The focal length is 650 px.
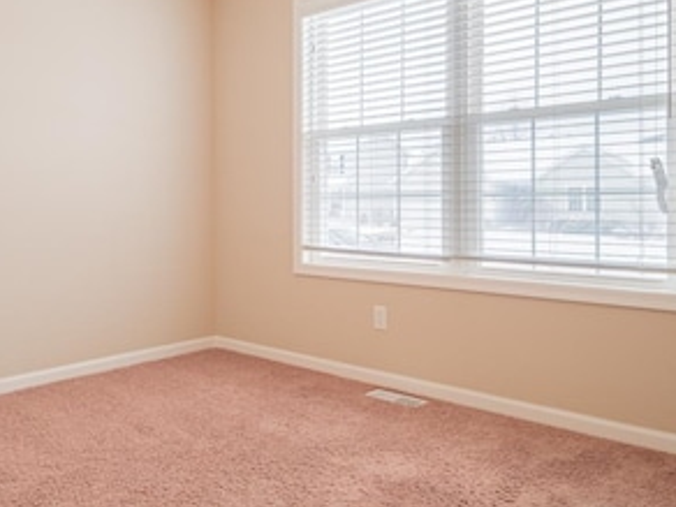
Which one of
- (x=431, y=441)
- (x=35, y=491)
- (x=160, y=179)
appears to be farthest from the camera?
(x=160, y=179)

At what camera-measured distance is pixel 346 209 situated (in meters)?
3.74

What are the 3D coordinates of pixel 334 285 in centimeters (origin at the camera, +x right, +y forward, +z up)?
(-5, 373, -17)

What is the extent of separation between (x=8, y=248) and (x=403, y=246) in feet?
6.76

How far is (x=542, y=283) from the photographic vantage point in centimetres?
303

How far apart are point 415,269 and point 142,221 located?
1636 millimetres

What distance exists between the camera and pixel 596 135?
2.86 m

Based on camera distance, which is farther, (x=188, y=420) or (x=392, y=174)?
(x=392, y=174)

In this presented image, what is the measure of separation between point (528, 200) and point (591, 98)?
499 mm

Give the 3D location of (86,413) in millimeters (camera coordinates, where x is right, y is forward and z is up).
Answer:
(-1167, 2895, -733)

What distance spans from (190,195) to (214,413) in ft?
5.36

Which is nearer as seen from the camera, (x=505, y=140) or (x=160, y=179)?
(x=505, y=140)

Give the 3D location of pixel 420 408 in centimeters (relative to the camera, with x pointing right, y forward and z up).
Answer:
(35, 319, -71)

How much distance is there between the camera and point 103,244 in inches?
141

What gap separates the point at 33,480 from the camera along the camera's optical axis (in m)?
2.17

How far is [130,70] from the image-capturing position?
3.66 meters

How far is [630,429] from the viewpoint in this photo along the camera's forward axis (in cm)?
285

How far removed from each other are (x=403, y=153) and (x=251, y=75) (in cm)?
120

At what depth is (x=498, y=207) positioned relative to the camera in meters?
3.16

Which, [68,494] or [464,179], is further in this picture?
[464,179]

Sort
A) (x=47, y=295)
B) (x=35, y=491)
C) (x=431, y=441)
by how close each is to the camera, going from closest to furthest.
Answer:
(x=35, y=491), (x=431, y=441), (x=47, y=295)

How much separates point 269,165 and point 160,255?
0.88 m

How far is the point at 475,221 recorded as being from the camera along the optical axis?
127 inches
